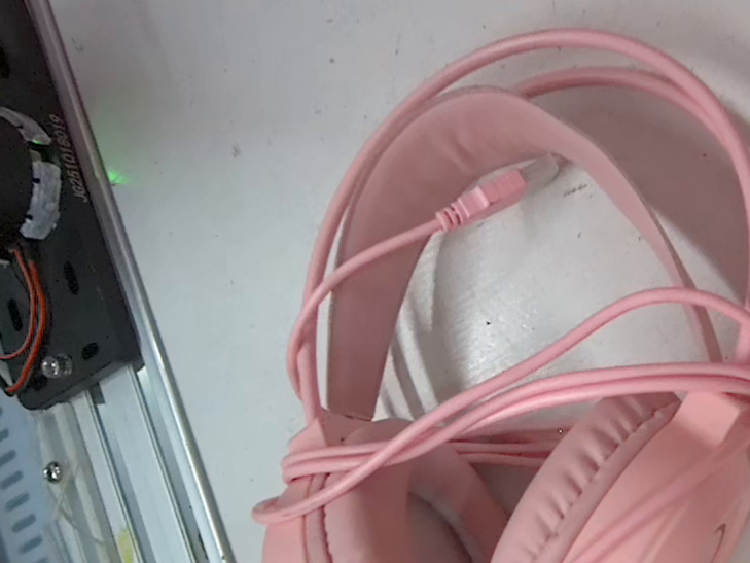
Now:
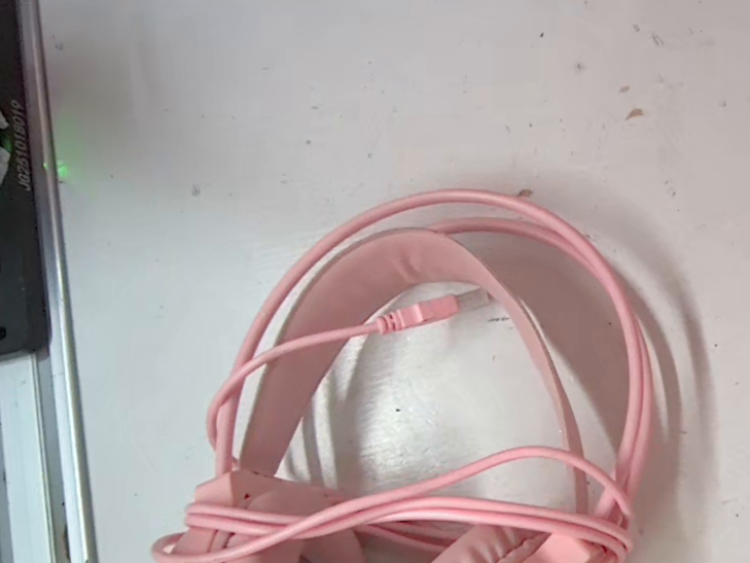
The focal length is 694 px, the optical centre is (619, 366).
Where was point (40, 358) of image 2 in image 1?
[136, 367]
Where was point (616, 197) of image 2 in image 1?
[679, 3]
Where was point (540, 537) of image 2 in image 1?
[673, 402]
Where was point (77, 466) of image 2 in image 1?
[193, 464]
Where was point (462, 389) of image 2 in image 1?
[552, 280]
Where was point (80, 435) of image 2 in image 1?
[189, 432]
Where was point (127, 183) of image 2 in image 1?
[171, 164]
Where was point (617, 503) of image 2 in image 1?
out of view
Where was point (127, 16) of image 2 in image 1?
out of view
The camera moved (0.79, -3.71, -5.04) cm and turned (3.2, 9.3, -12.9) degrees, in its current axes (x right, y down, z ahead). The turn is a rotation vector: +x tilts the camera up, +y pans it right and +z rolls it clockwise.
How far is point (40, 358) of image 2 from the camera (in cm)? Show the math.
In image 1: (136, 367)
Lens distortion: small
Corrected for the turn = (136, 367) rotated by (-3.2, -9.3, 12.9) degrees = (-42, 272)
Disparity in y = 272 - 358 = -86 px
Pixels from centre = 272 - 366 = -94 px
Depth = (focal length * move down - pixels from centre * move ahead) / disparity = (694 * (-3.71) - (-94) * (-5.04)) / (-86) = (-2574.74 - 473.76) / (-86) = -3048.5 / (-86) = 35.4 cm
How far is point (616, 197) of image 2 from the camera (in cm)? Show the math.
In image 1: (679, 3)
Lens distortion: small, but non-square pixels can throw off triangulation
Depth by eye: about 32.4 cm
